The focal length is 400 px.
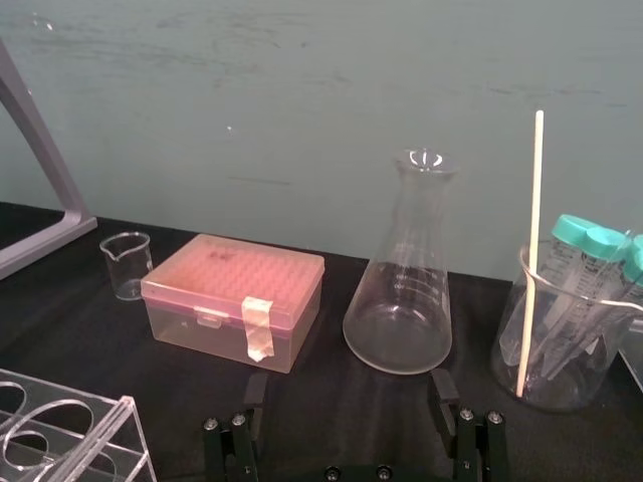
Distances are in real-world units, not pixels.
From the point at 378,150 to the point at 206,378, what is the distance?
1.516 ft

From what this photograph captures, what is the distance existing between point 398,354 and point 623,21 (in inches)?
20.28

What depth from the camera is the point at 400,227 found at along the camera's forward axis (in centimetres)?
26.4

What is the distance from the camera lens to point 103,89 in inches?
26.91

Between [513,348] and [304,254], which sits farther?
[304,254]

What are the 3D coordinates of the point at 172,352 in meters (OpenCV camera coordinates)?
(-0.114, 0.079, 0.293)

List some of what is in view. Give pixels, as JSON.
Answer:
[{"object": "clear glass conical flask", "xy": [401, 291]}]

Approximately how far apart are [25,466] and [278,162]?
1.857 feet

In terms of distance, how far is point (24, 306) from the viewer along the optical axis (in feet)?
1.08

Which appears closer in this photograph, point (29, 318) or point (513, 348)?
point (513, 348)

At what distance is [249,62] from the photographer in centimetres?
60.9

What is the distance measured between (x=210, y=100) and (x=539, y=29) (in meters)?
0.49

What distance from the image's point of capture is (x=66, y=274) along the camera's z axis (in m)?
0.37

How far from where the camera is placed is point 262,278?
0.30 meters

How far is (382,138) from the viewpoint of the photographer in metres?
0.62

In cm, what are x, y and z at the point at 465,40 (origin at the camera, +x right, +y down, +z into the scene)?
(19.0, -28.0, 53.1)

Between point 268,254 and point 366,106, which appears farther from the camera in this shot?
point 366,106

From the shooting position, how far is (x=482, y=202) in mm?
631
